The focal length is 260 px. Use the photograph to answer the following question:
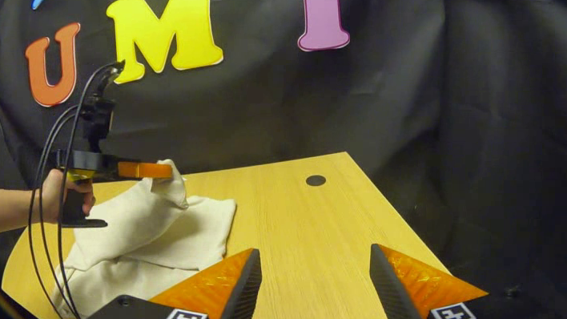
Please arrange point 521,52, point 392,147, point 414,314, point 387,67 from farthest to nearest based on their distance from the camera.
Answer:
point 392,147
point 387,67
point 521,52
point 414,314

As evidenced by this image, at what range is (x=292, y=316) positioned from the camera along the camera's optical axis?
1.068 feet

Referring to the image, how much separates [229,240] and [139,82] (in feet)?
1.869

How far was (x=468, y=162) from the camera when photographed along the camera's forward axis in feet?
2.133

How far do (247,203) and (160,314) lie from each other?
560 mm

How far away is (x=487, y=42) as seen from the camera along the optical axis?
0.473 metres

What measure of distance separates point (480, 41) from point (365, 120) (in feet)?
1.565

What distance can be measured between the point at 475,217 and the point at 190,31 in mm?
1071

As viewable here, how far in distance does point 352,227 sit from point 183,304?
1.535ft

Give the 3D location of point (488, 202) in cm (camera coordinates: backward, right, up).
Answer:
(-57.5, 59.9, -16.0)

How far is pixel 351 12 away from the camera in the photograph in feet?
2.029

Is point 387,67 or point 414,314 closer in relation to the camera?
point 414,314

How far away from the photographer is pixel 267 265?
0.432m

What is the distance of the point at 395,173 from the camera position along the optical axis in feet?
2.931

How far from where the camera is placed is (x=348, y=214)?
1.803 ft

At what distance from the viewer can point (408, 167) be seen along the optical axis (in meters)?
0.883

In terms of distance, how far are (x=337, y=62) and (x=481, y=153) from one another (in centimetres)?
53.5

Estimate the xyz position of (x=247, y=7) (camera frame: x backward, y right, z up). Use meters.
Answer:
(-0.591, -0.112, 0.468)

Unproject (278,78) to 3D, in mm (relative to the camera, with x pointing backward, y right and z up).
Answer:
(-707, -18, 261)

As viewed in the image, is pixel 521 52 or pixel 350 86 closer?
pixel 521 52

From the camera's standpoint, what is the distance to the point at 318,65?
69.7cm

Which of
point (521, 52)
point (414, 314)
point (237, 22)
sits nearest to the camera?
point (414, 314)

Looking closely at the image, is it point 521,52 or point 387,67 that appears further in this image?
point 387,67
